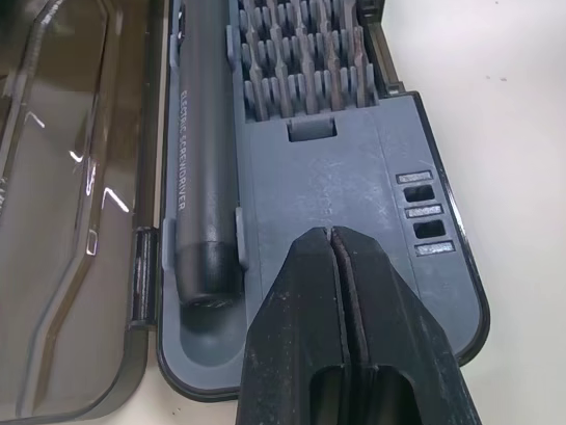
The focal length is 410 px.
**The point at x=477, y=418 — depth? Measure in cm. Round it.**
Depth: 5cm.

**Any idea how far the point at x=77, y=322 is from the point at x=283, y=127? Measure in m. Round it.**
0.08m

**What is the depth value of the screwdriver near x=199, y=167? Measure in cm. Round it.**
Somewhere near 11cm.

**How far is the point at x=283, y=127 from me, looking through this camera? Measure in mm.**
The point at x=283, y=127 sits about 124mm away.

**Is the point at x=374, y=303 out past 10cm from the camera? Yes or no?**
No

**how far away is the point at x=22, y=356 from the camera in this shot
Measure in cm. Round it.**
About 11cm.

